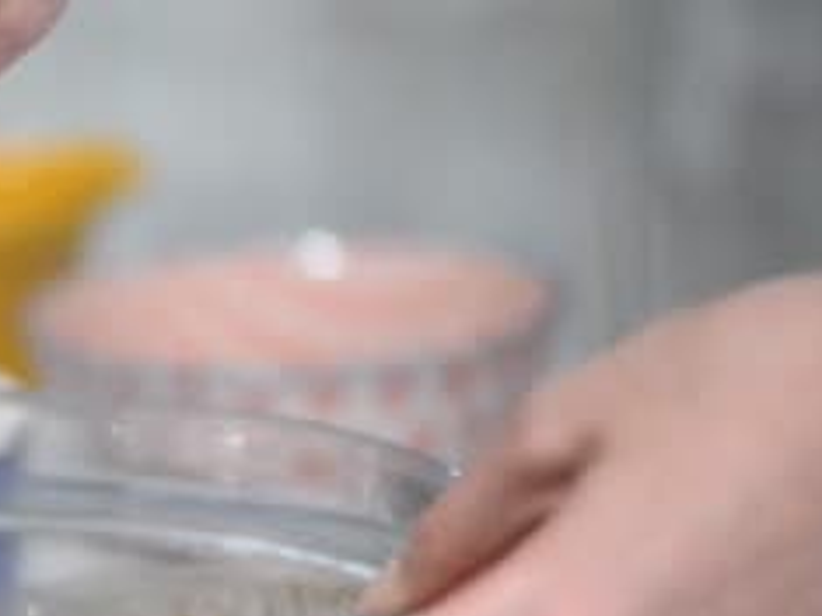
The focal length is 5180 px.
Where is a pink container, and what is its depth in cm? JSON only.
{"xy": [309, 337], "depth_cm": 143.3}
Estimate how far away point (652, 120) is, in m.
1.80
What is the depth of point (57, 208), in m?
1.45
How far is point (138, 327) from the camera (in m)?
1.42
